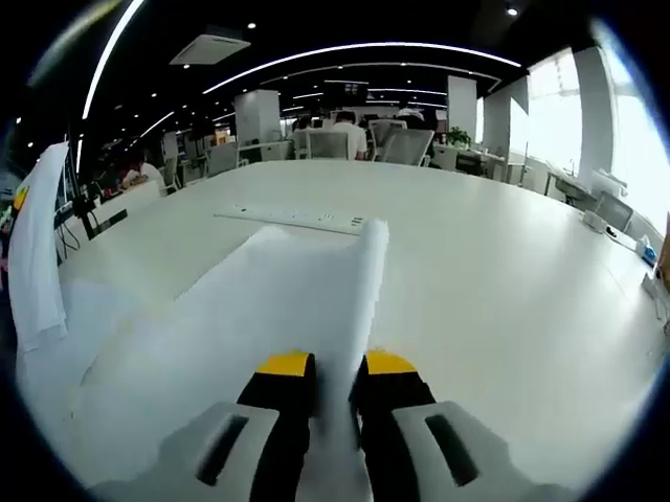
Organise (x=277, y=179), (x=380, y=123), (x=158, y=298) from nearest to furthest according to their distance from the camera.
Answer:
(x=158, y=298), (x=277, y=179), (x=380, y=123)

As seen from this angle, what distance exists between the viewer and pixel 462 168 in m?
2.992

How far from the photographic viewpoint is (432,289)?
16.7 centimetres

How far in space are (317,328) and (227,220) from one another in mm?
283

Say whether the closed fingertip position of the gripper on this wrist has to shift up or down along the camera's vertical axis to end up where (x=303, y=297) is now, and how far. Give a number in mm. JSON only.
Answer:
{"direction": "up", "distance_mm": 27}

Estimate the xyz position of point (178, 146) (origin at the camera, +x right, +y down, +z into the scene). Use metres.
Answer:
(-4.940, -3.388, 5.010)

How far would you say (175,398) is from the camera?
83 millimetres

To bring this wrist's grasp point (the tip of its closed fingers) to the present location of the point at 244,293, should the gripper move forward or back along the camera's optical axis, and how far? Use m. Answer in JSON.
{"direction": "forward", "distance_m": 0.042}

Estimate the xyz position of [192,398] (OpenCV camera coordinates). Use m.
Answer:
(-0.083, 0.083, 0.086)

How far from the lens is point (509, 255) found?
0.202 metres

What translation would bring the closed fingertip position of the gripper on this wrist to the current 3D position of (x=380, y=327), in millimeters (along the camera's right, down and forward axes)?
(18, -7, 10)

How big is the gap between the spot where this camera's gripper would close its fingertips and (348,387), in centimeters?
4.8

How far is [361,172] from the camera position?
588 millimetres

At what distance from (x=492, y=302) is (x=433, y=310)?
57 millimetres

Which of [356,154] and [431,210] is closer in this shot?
[431,210]

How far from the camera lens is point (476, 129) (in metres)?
3.899

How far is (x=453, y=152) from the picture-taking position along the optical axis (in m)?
2.307

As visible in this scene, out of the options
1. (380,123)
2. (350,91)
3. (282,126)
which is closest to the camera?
(380,123)

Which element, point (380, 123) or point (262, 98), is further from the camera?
point (262, 98)

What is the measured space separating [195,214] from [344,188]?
1.021ft

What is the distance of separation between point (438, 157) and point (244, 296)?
2.945 m

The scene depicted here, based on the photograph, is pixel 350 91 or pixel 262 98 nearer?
pixel 350 91

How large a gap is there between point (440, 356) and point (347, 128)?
222.5cm

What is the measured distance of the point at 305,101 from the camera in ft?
19.487

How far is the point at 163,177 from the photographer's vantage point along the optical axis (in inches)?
79.51

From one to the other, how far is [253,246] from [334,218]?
12.0cm

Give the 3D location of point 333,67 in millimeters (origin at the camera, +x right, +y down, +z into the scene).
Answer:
(-52, -4498, 3875)
